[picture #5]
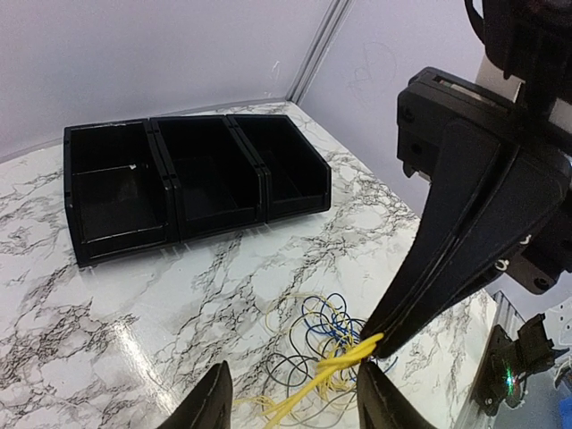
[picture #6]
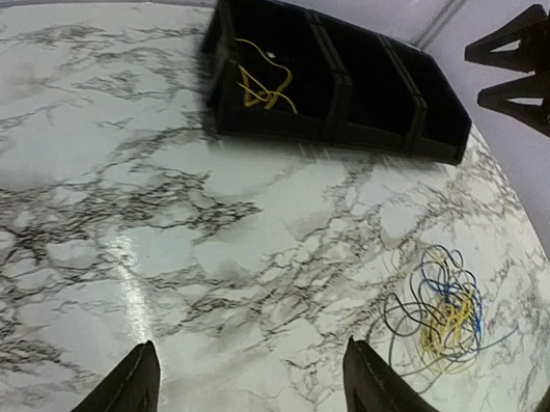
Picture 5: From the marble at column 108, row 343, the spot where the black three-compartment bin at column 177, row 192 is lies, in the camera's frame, 6.1 cm right, 15.6 cm up and 6.4 cm forward.
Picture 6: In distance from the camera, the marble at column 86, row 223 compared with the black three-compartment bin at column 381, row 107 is closer.
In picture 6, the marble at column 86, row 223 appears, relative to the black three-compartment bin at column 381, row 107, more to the left.
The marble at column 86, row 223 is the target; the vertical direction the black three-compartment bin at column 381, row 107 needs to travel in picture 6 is down.
